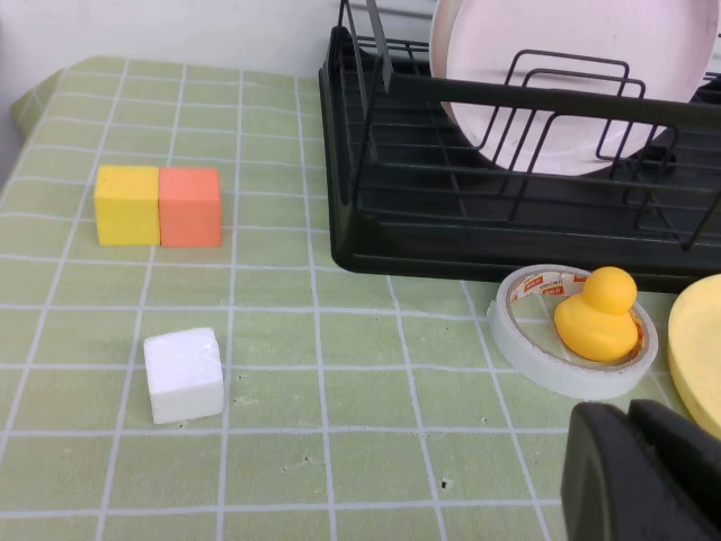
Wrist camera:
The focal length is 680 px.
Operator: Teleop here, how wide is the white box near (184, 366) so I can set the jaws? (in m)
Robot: Probably around 0.033 metres.
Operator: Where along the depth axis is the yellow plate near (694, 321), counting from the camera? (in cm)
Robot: The camera is 42.9 centimetres from the yellow plate near (694, 321).
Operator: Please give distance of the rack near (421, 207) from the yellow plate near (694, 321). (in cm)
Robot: Best guess: 18.5 centimetres.
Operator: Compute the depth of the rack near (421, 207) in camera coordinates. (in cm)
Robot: The depth is 45.4 centimetres.
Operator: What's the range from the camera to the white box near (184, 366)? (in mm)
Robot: Approximately 321 millimetres.
